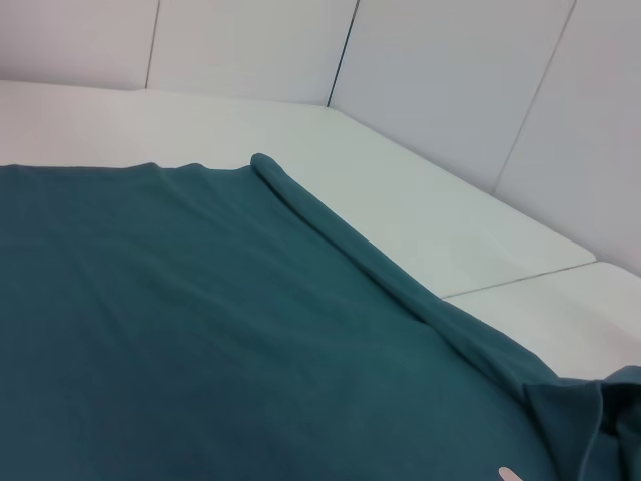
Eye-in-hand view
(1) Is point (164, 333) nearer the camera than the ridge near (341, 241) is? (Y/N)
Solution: Y.
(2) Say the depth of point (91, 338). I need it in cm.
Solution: Approximately 38.3 centimeters.
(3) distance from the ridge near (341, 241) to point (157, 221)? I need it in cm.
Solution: Approximately 18.4 centimeters.
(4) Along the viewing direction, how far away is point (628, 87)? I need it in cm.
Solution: Approximately 79.6 centimeters.
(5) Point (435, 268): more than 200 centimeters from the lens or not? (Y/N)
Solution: N.
